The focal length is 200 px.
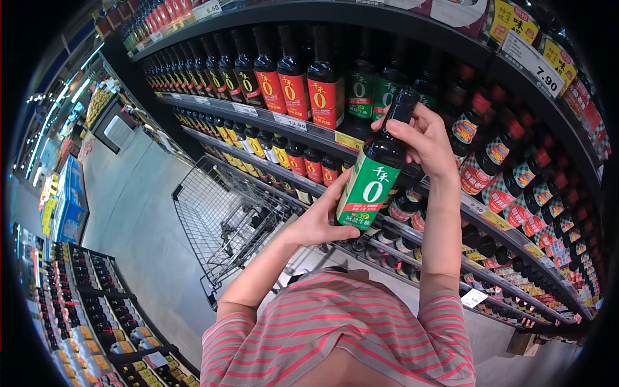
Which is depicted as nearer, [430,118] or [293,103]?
[430,118]

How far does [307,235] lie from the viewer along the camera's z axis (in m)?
0.32

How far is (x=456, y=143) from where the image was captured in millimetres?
273

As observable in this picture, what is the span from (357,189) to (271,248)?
0.577ft

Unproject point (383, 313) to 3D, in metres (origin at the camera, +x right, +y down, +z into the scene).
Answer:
(0.106, 0.164, 0.252)

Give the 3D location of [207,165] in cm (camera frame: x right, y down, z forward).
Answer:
(-64.7, -23.7, 107.4)

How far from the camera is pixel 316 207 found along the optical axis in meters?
0.32

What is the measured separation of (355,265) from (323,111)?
1212 millimetres

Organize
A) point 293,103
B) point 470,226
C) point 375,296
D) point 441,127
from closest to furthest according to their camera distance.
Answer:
point 441,127 < point 375,296 < point 293,103 < point 470,226

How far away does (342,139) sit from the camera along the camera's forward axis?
1.274 feet

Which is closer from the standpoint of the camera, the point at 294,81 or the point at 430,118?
the point at 430,118

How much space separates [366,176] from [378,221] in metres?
0.44

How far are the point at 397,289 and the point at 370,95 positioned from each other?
3.781ft

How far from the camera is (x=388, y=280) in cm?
127.6

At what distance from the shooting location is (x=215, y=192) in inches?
45.83

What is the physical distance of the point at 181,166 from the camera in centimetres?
180.9

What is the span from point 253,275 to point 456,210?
14.35 inches

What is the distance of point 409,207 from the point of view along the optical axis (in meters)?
0.51

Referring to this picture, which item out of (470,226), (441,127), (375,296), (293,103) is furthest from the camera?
(470,226)

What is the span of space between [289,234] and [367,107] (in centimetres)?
30.3

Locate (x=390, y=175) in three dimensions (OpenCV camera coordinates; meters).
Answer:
(0.107, -0.040, 0.256)

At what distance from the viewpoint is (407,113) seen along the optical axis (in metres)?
0.22

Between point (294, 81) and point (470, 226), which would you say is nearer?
point (294, 81)
